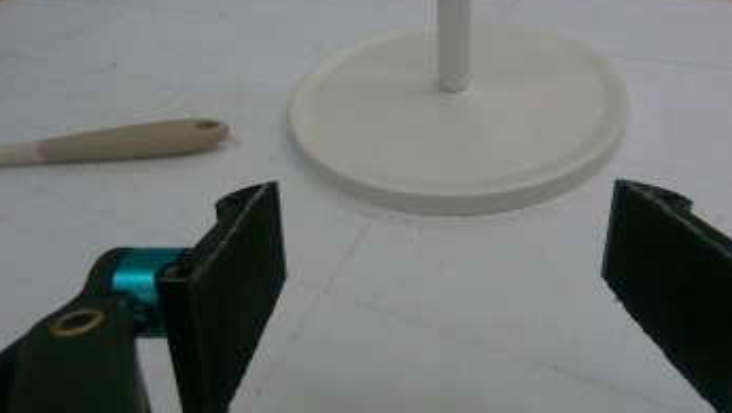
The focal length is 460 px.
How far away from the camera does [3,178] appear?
29.2cm

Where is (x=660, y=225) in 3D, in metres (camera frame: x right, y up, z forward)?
(0.054, -0.004, 0.081)

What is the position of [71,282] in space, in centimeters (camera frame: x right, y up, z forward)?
(-13.6, -3.5, 22.2)

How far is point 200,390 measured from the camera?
0.07 meters

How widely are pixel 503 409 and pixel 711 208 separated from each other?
14.1 centimetres

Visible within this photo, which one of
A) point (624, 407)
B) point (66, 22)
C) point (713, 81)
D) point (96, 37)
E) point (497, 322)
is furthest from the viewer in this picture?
point (66, 22)

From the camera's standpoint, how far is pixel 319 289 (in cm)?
20.1

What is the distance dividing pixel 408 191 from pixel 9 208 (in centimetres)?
22.4

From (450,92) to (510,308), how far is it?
0.15m

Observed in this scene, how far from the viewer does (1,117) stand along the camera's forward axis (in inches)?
13.91

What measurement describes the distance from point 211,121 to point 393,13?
0.708 feet

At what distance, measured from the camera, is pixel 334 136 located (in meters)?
0.26

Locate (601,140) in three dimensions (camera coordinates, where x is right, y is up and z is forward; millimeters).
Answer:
(121, 34, 229)

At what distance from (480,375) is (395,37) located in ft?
0.87

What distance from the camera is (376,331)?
0.18 metres

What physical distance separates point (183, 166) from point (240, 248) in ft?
0.70

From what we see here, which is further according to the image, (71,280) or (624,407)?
(71,280)

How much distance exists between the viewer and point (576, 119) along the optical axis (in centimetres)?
24.6

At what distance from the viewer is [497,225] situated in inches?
8.39

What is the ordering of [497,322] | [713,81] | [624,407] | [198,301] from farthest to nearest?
[713,81], [497,322], [624,407], [198,301]

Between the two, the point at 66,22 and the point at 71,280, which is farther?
the point at 66,22

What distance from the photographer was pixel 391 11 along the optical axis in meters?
0.42
